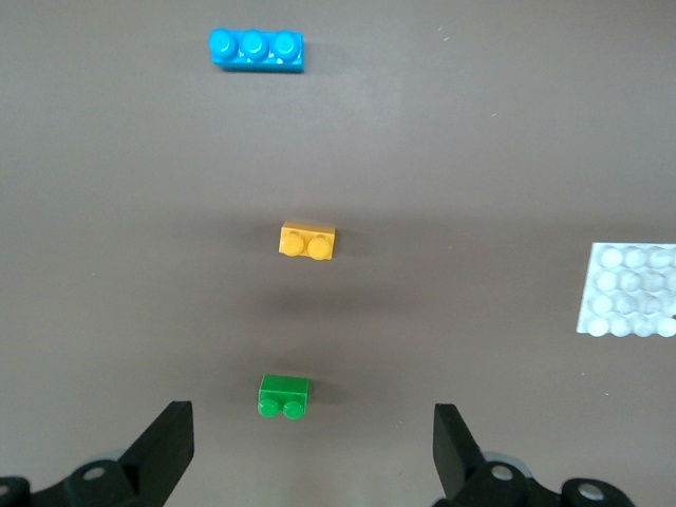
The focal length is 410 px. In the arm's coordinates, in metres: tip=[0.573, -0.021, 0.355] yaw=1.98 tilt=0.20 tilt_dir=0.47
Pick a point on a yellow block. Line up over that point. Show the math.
Yellow block: pixel (306, 240)
Spot straight below the gripper: (328, 228)
Gap right in the picture: about -0.025 m
Gap up in the picture: about -0.011 m
Picture right, in the arm's axes = (cos(yaw), sin(yaw)) = (cos(1.98), sin(1.98)) = (-0.398, 0.917)
Picture up, in the arm's axes = (-sin(yaw), cos(yaw)) = (-0.917, -0.398)
Move = gap right * picture right + gap up * picture up = -0.025 * (-0.398, 0.917) + (-0.011) * (-0.917, -0.398) = (0.020, -0.019) m
Goal = tip + move = (0.573, -0.021) + (0.020, -0.019) = (0.593, -0.040) m
Distance to move = sqrt(0.020^2 + (-0.019)^2) = 0.028 m
Already lined up (within 0.02 m)? 0.028 >= 0.02, so no
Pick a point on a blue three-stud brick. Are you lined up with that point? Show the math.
Blue three-stud brick: pixel (238, 50)
Spot straight below the gripper: (328, 228)
Gap right in the picture: about -0.088 m
Gap up in the picture: about 0.193 m
Picture right, in the arm's axes = (cos(yaw), sin(yaw)) = (cos(1.98), sin(1.98)) = (-0.398, 0.917)
Picture up, in the arm's axes = (-sin(yaw), cos(yaw)) = (-0.917, -0.398)
Move = gap right * picture right + gap up * picture up = -0.088 * (-0.398, 0.917) + 0.193 * (-0.917, -0.398) = (-0.142, -0.158) m
Goal = tip + move = (0.573, -0.021) + (-0.142, -0.158) = (0.431, -0.179) m
Distance to move = sqrt((-0.142)^2 + (-0.158)^2) = 0.212 m
Lined up (within 0.02 m)? 0.212 >= 0.02, so no
